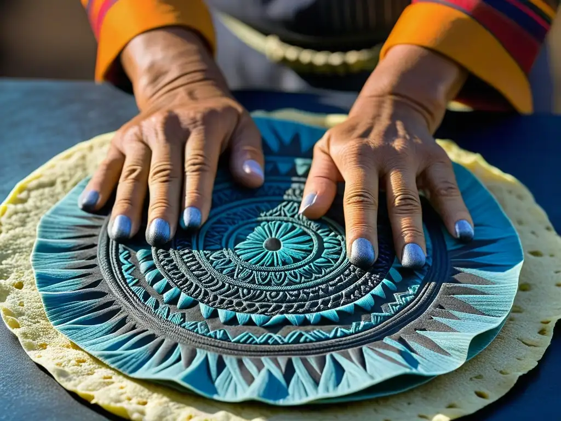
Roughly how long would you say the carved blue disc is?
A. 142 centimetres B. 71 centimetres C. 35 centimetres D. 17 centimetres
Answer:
C. 35 centimetres
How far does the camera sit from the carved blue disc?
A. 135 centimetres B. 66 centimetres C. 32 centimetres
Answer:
B. 66 centimetres
